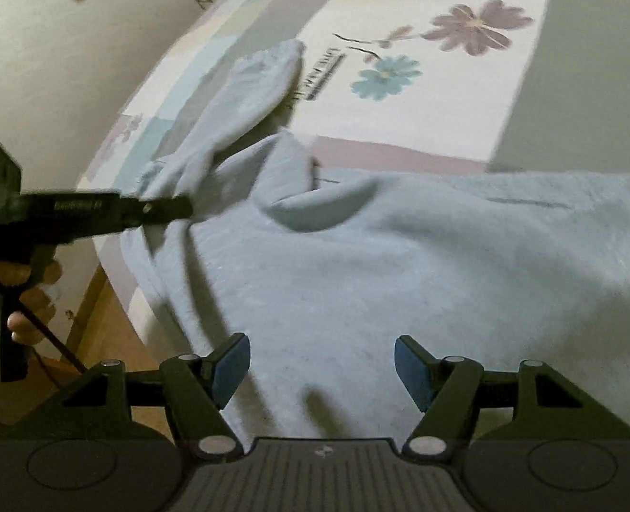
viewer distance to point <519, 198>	7.4 in
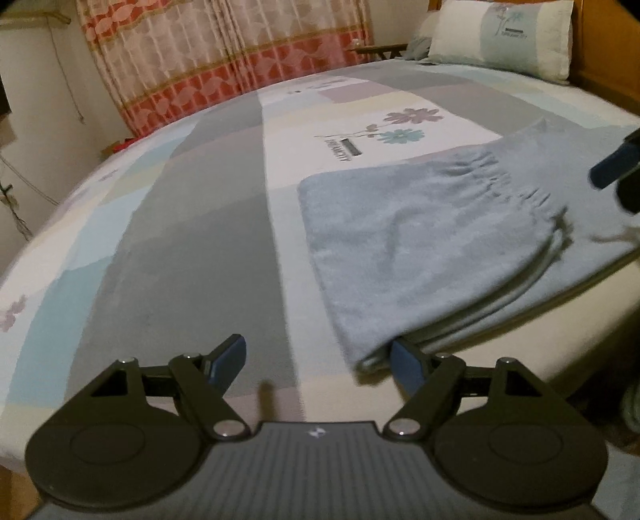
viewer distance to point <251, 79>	79.5 in
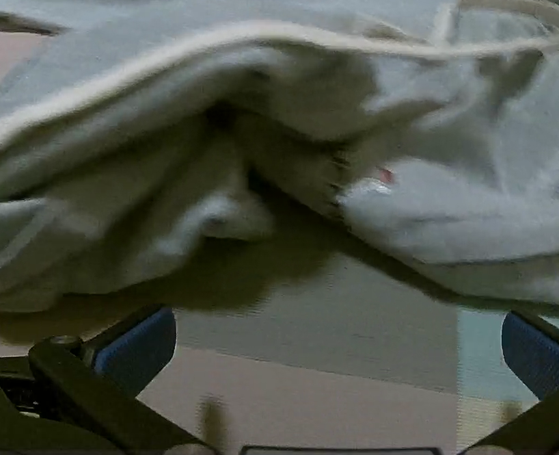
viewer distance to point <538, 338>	4.1 in
